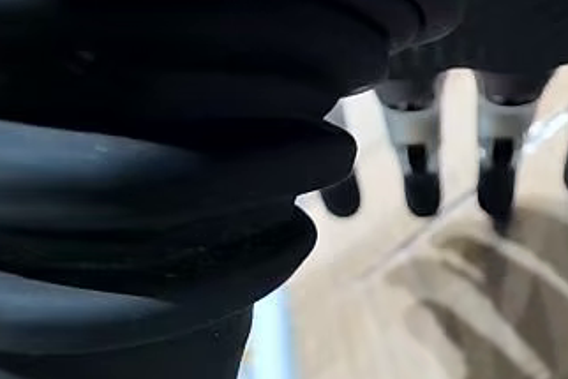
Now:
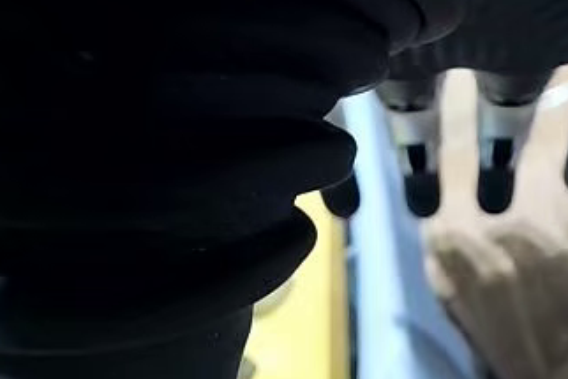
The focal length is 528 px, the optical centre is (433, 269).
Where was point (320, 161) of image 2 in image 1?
on the gripper
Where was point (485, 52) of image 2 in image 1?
on the gripper
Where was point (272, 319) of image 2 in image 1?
out of view
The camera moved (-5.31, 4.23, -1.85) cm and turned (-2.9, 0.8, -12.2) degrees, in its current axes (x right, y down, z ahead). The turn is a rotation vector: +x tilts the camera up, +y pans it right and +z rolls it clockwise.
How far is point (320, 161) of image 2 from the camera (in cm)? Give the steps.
Match in image 1: it moves with the camera, so can't triangulate
Depth ≈ 6.2 cm
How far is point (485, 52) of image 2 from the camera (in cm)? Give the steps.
Match in image 1: it moves with the camera, so can't triangulate
Depth ≈ 9.3 cm
